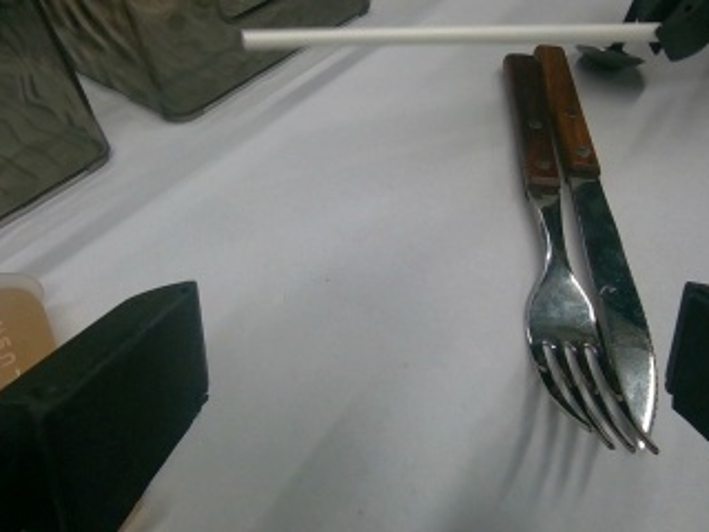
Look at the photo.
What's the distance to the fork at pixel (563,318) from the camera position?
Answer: Looks like 5.8 in.
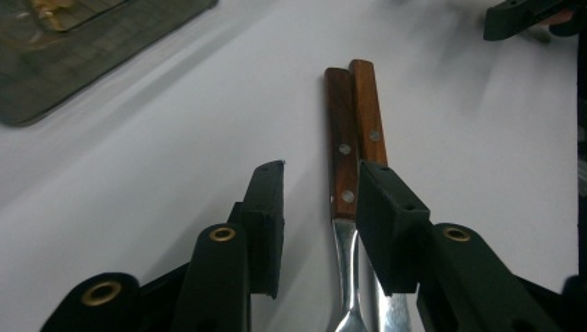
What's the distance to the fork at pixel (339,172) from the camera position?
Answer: Looks like 5.9 in.
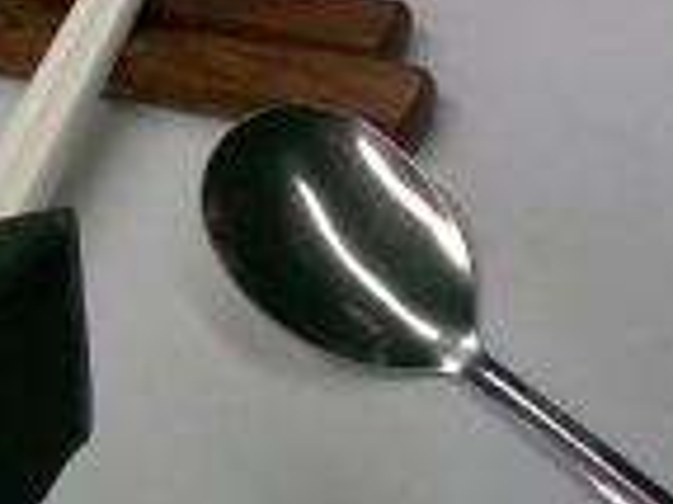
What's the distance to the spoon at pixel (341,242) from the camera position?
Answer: Looks like 6.3 in.
